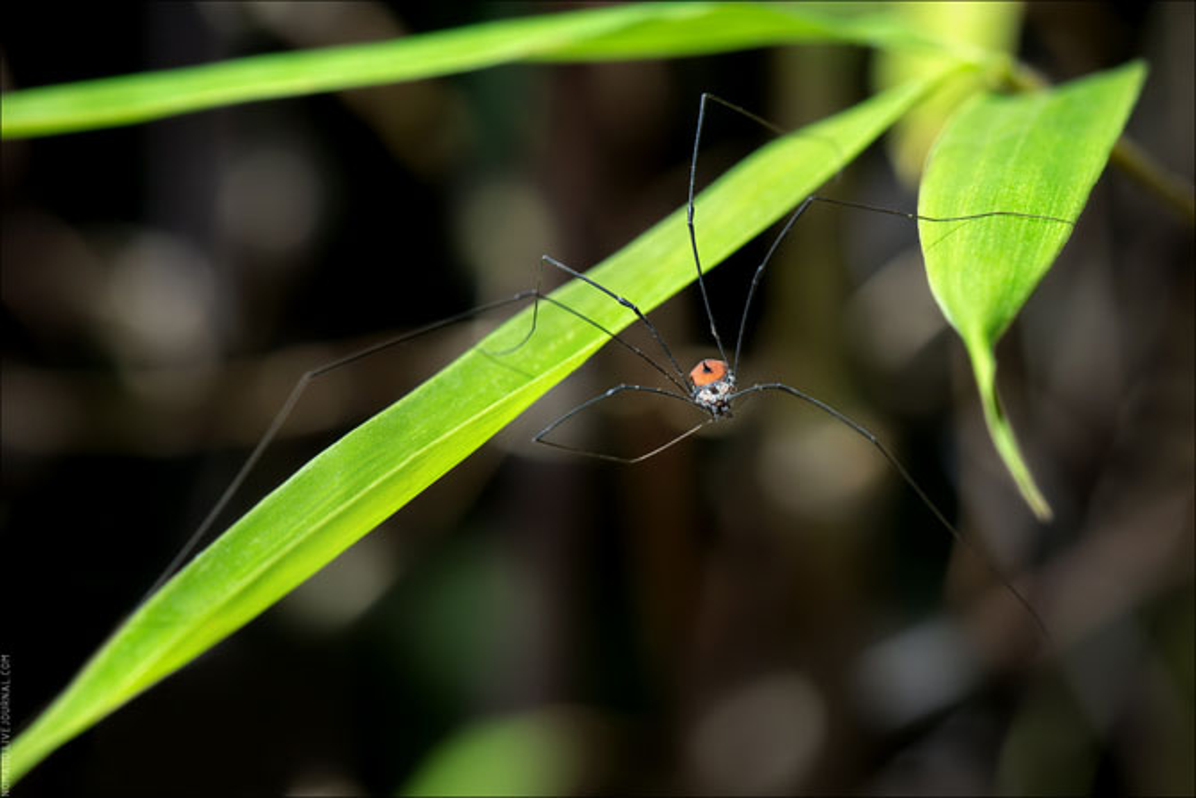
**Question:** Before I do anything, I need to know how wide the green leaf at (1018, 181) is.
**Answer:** 0.5 inches

